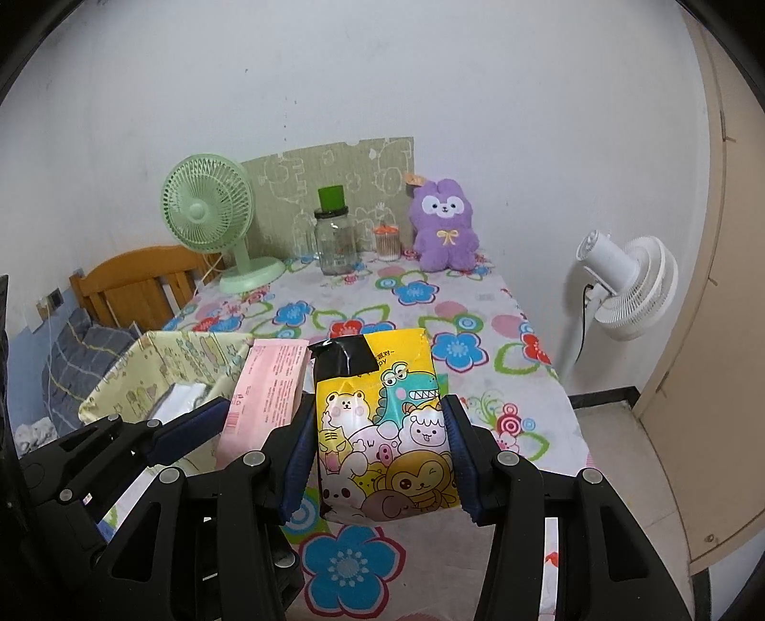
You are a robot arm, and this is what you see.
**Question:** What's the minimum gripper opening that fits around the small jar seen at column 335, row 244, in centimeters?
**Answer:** 8.1 centimeters.

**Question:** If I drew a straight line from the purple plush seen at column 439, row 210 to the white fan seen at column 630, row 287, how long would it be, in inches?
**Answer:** 19.6 inches.

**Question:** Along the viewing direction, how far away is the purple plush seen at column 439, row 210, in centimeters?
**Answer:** 57.7 centimeters.

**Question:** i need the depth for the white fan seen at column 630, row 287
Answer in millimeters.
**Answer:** 504 millimeters.

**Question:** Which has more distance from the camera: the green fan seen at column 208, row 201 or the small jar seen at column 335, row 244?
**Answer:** The small jar.

